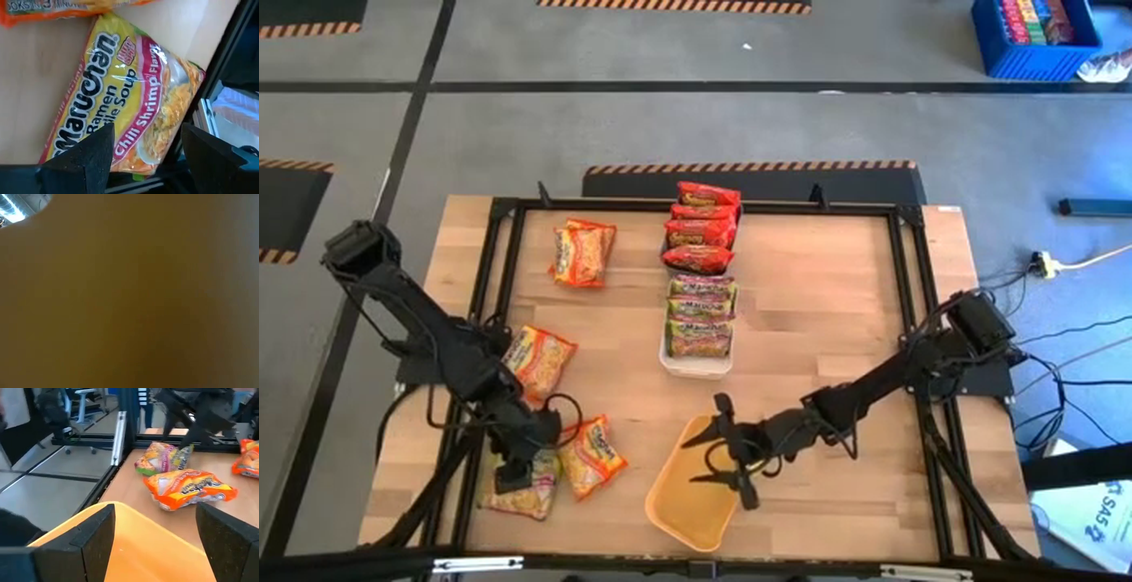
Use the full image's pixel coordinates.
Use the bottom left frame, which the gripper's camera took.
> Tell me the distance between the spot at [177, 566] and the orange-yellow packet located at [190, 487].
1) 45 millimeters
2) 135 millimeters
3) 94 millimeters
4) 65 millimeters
2
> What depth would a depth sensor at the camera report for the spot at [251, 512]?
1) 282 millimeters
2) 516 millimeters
1
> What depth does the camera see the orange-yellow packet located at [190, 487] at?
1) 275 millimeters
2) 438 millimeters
1
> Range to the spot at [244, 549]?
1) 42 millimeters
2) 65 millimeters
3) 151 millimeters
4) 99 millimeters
2
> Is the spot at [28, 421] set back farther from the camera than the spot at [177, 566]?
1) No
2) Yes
2
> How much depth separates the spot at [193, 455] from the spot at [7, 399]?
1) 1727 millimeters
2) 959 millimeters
1
